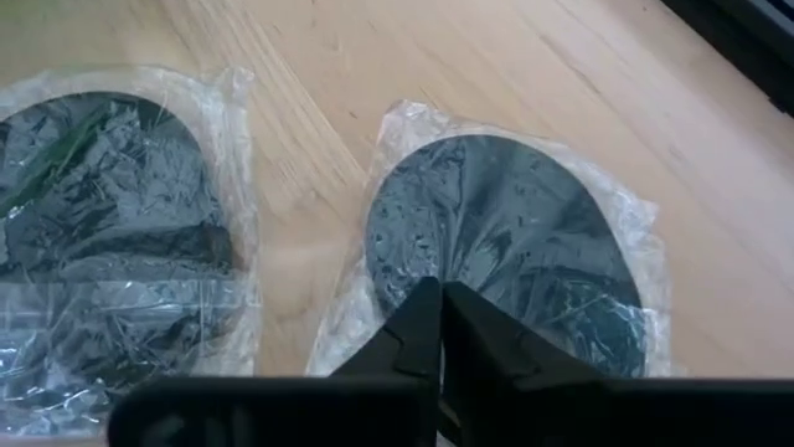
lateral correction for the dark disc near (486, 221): right
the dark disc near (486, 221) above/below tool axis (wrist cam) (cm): up 1.3
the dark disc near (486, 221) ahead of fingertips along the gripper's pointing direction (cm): 2.2
